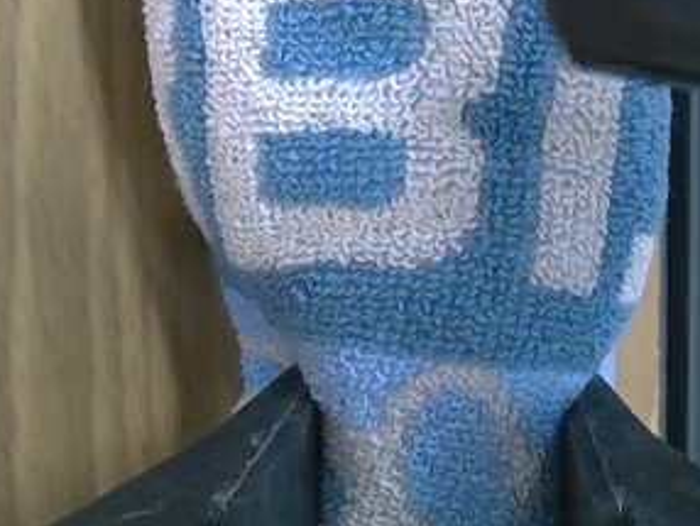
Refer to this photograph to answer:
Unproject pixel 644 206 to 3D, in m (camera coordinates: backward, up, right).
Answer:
(-0.112, 0.007, 0.035)

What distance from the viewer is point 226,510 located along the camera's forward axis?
0.289ft

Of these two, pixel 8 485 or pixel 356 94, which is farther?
pixel 8 485

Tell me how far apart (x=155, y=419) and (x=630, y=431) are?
69mm

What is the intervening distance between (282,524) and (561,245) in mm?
43

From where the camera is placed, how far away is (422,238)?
0.350ft

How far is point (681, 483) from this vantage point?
0.090 meters

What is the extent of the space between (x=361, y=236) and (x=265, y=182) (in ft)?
0.040

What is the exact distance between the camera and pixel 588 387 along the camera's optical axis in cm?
12.1

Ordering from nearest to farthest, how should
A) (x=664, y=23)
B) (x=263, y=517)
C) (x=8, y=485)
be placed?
(x=664, y=23)
(x=263, y=517)
(x=8, y=485)

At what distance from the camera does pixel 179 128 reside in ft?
0.378

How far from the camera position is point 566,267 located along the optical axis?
10.8 centimetres

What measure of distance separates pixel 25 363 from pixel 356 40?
0.061 meters

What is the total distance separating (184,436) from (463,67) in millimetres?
73

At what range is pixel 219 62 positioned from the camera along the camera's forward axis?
10.8cm

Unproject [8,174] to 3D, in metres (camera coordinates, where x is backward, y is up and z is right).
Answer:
(-0.125, 0.011, -0.042)

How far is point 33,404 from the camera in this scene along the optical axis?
0.128 meters

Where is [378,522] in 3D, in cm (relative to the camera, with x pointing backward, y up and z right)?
(-11.6, -3.1, 0.4)

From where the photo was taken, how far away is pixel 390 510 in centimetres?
11.5

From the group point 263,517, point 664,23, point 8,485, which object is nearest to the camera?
point 664,23

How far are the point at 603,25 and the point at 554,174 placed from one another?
0.033 meters

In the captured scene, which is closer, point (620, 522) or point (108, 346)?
point (620, 522)

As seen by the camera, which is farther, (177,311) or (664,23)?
(177,311)
